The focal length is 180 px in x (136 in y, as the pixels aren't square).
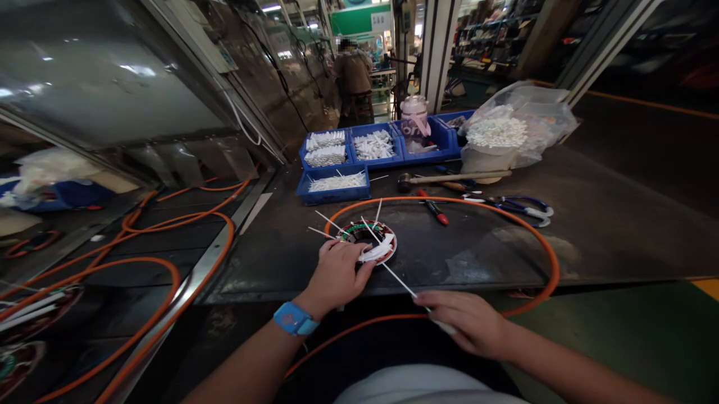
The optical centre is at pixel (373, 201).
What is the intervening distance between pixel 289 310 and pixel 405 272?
0.648 feet

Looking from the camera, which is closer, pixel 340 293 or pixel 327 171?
pixel 340 293

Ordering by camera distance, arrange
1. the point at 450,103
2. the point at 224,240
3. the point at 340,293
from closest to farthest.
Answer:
the point at 340,293
the point at 224,240
the point at 450,103

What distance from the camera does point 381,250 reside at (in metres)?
0.302

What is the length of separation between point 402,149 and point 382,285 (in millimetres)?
474

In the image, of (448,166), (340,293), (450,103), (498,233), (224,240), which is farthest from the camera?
(450,103)

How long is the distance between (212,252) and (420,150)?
26.88 inches

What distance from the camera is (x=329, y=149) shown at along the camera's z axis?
0.554 meters

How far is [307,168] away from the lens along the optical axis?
544 millimetres

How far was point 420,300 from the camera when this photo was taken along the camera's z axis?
22.5cm

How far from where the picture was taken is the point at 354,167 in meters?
0.553

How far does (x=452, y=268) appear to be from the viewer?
1.062ft

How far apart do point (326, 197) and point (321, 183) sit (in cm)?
8.1

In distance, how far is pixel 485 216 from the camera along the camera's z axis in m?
0.404

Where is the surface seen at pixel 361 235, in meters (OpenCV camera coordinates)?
(-0.026, 0.100, 0.386)

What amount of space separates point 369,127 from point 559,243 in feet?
2.268

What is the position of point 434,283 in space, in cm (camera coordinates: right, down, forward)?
(10.8, 19.2, 30.8)

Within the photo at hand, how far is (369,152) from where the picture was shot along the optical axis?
582mm

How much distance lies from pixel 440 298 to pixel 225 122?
740mm

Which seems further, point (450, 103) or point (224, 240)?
point (450, 103)

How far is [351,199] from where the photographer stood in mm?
484

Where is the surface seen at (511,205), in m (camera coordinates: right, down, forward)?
(0.316, 0.014, 0.401)

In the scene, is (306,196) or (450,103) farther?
(450,103)
